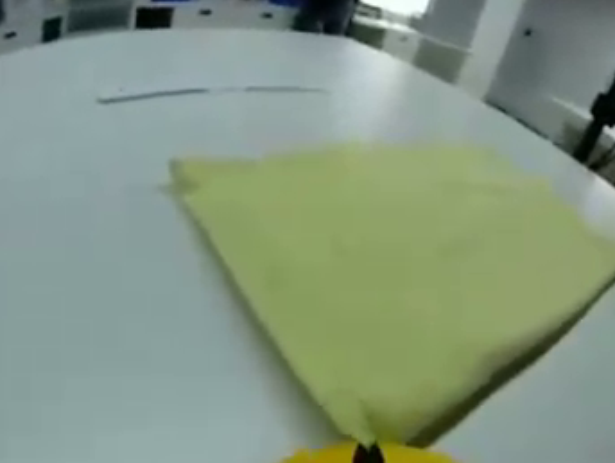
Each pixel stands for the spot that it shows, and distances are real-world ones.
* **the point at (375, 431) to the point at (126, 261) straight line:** 14.3 centimetres
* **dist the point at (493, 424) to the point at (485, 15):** 452.5 centimetres
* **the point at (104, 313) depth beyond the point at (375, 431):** 3.1 centimetres
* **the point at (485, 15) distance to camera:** 341.9 centimetres
